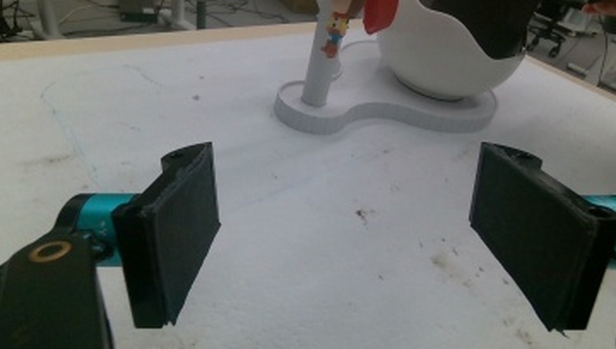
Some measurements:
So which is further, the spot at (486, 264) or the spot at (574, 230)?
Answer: the spot at (486, 264)
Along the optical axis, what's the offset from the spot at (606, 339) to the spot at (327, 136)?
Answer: roughly 0.092 metres
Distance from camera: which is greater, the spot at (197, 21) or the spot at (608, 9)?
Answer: the spot at (197, 21)
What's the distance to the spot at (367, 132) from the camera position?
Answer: roughly 0.300 metres
